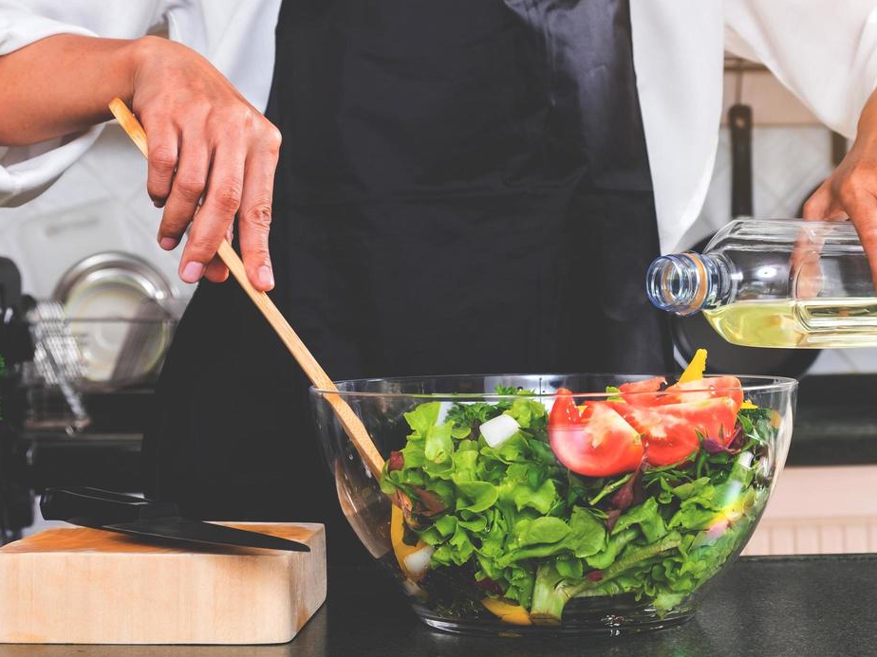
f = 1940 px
Operator: How far into the scene is the black-handled knife, counting from the camera? Use centimetres. No need to be exact. Digits only.
Robot: 110
Operator: Tell me how much more distant the apron bib at 429,155 is than the wooden spoon at 274,319. Use centimetres. No need to be exact. Digits only.
Robot: 38
Operator: Please tell me the depth of the red tomato at 681,415 as seen from the camera. Use centimetres. No need to be exact. Digits only.
Robot: 102
Operator: How far off is the clear glass bowl from whoever took this picture? Use centimetres. No need to be exact. Digits only.
Robot: 100
Operator: Looking at this photo, would you say pixel 508,448 is nearer to the camera than pixel 207,172? Return a boolean.
Robot: True
Operator: what depth is pixel 201,334 at
Use centimetres. No need to be exact. Digits only.
Robot: 149
Operator: If I'm looking through this camera, how far away is pixel 548,105? Use centimetres. No need to be exact. Digits only.
Robot: 154
